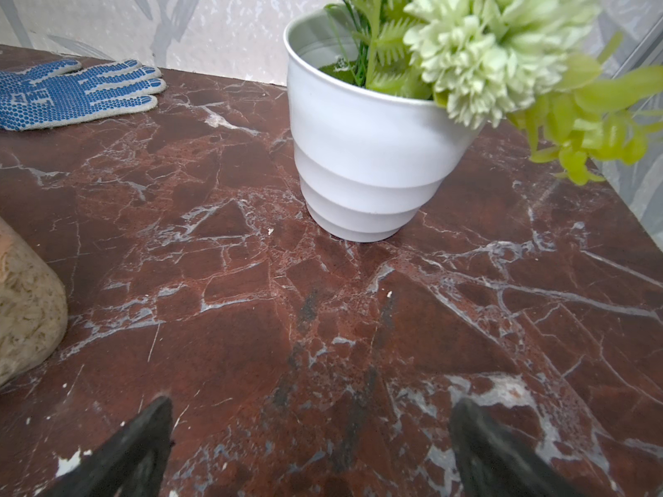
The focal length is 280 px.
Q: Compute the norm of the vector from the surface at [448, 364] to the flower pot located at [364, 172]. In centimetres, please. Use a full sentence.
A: The vector from the surface at [448, 364] to the flower pot located at [364, 172] has a length of 12.4cm.
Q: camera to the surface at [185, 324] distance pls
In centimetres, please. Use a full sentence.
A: Looking through the camera, the surface at [185, 324] is about 17.0cm away.
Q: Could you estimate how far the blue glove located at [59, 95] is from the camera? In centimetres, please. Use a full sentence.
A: Along the camera's viewing axis, the blue glove located at [59, 95] is 29.0cm out.
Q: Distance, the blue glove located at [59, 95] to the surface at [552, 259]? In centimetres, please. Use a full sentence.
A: The segment joining the blue glove located at [59, 95] and the surface at [552, 259] has a length of 51.9cm.
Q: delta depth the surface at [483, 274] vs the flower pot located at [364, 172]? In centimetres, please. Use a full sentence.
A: The distance from the camera to the surface at [483, 274] minus the distance to the flower pot located at [364, 172] comes out to 6.9cm.
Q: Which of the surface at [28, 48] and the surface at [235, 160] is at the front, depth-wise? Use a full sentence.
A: Of the two, the surface at [28, 48] and the surface at [235, 160], the one nearest the camera is the surface at [235, 160].
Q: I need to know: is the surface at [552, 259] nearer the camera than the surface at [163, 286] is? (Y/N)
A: N
